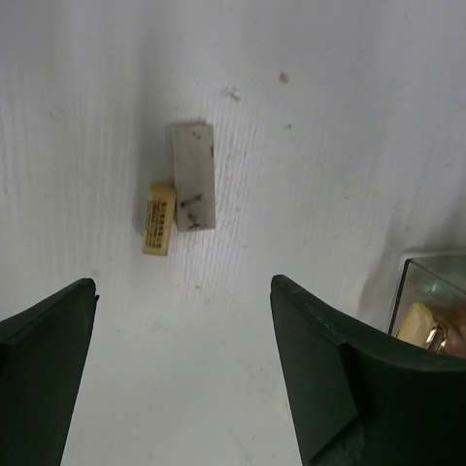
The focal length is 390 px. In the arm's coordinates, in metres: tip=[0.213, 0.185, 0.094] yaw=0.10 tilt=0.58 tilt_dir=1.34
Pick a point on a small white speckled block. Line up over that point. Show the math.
Small white speckled block: pixel (192, 140)
Where the gripper would land: (166, 244)
Gap right in the image ≈ 0.016 m
Gap up in the image ≈ 0.050 m
Image right, in the arm's axes = (cos(yaw), sin(yaw)) = (cos(0.10), sin(0.10)) = (0.995, 0.100)
Image up, in the arm's axes = (-sin(yaw), cos(yaw)) = (-0.100, 0.995)
Move = gap right * image right + gap up * image up = 0.016 * (0.995, 0.100) + 0.050 * (-0.100, 0.995) = (0.011, 0.051) m
New position = tip + move = (0.213, 0.185) + (0.011, 0.051) = (0.224, 0.236) m
Distance to move = sqrt(0.011^2 + 0.051^2) = 0.052 m
Already lined up (within 0.02 m)? 0.052 >= 0.02, so no
